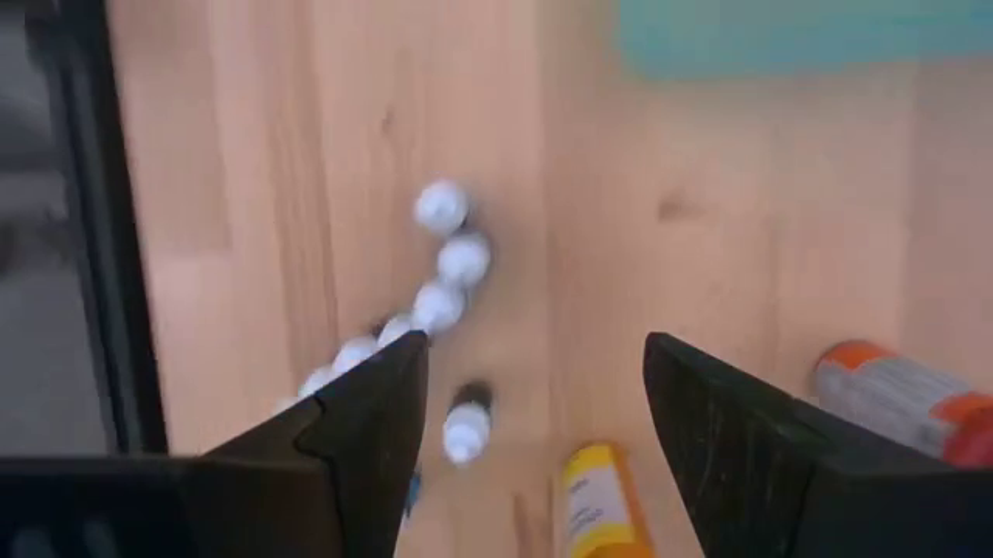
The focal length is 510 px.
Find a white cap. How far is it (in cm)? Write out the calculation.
Pixel: (467, 423)
Edges: (467, 403), (467, 464)
Size in pixels = 464 - 403 = 61 px
Physical size ~ 2.3 cm
Depth = focal length * physical size / size in pixels = 510 * 2.3 / 61 = 19.2 cm
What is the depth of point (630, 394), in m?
0.217
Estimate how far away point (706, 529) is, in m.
0.087
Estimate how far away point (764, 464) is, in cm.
6.9
